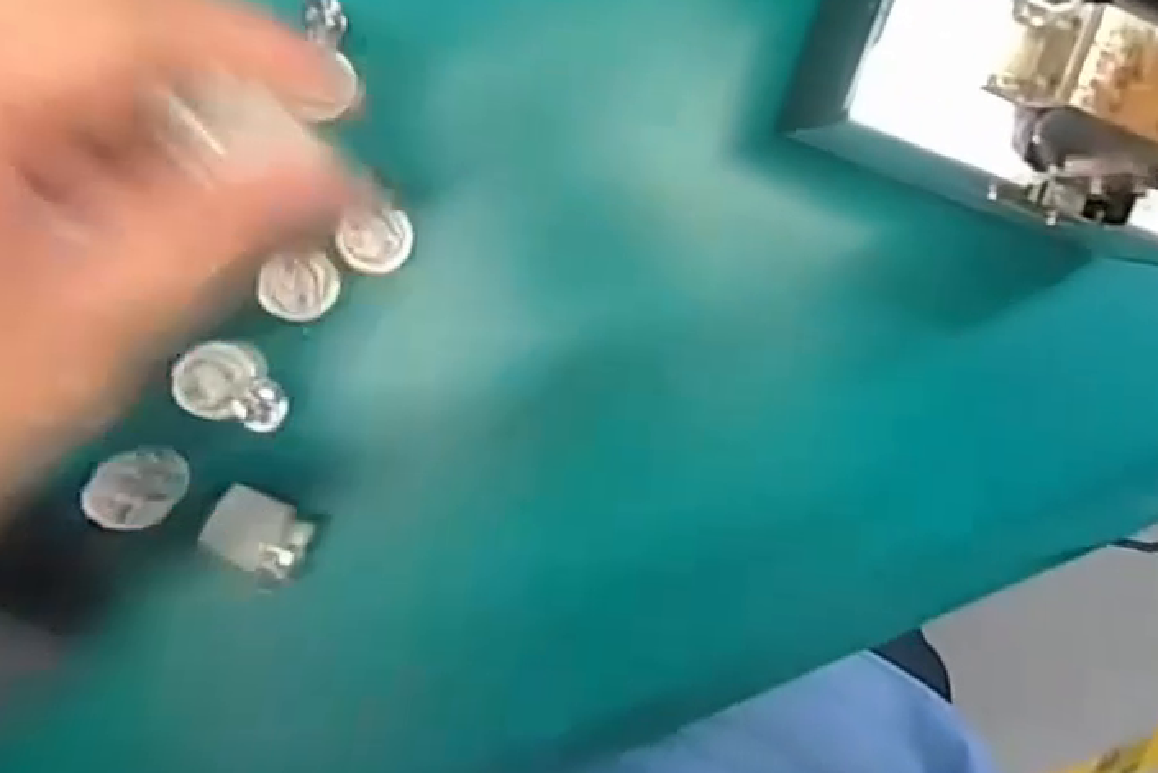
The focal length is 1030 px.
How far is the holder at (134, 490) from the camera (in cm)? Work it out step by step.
Endpoints: (81, 489), (188, 489)
True size ≈ 3.0 cm
Size in the image = 188 - 81 = 107 px
Depth = focal length * true size / size in the image = 1030 * 3.0 / 107 = 28.9 cm
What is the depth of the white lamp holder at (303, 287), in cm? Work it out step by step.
Endpoints: (255, 287), (342, 287)
True size ≈ 2.5 cm
Size in the image = 342 - 255 = 87 px
Depth = focal length * true size / size in the image = 1030 * 2.5 / 87 = 29.6 cm
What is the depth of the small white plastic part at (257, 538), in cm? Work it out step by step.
Endpoints: (211, 511), (306, 559)
True size ≈ 3.1 cm
Size in the image = sqrt((306 - 211)^2 + (559 - 511)^2) = 106 px
Depth = focal length * true size / size in the image = 1030 * 3.1 / 106 = 30.1 cm
